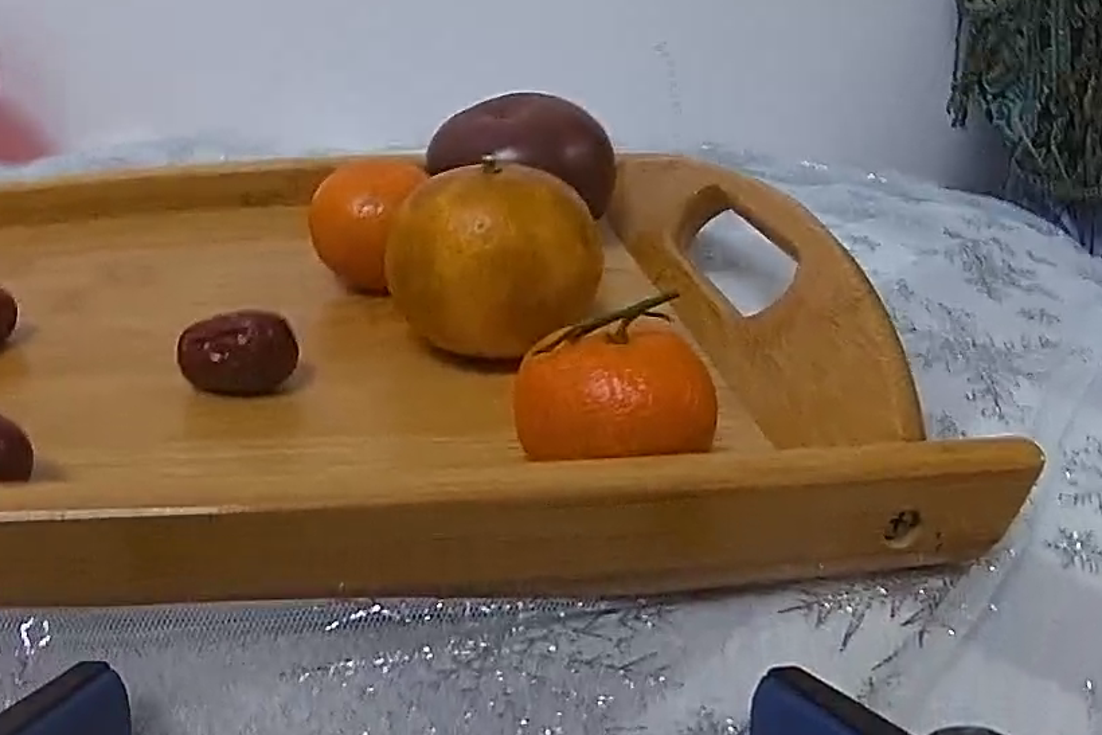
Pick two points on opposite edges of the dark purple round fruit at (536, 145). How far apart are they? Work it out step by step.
Actual size: about 5.8 cm
Opposite edges: (446, 121), (616, 167)
Size in pixels = sqrt((616 - 446)^2 + (167 - 121)^2) = 176 px
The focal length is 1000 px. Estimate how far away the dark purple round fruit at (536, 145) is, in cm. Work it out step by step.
Depth = focal length * actual size / size in pixels = 1000 * 5.8 / 176 = 33.0 cm
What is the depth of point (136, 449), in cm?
20.9
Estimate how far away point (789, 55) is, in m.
0.669
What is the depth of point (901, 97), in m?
0.680
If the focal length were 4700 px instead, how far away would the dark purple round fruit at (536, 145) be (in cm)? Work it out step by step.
Depth = focal length * actual size / size in pixels = 4700 * 5.8 / 176 = 154.9 cm
